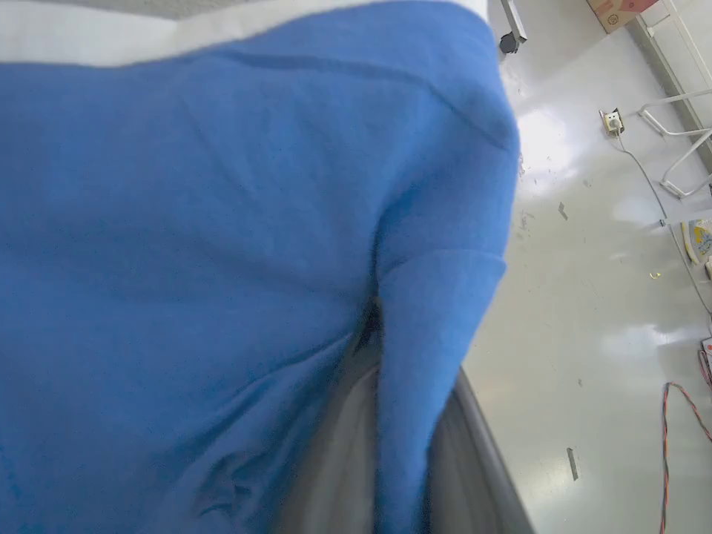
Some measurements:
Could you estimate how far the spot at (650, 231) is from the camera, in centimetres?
144.7
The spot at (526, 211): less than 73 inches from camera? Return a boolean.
true
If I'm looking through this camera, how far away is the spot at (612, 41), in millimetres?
1811
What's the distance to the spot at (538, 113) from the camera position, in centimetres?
120.8
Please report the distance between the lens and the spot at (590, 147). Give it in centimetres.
135.2
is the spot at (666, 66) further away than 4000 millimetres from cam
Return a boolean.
false
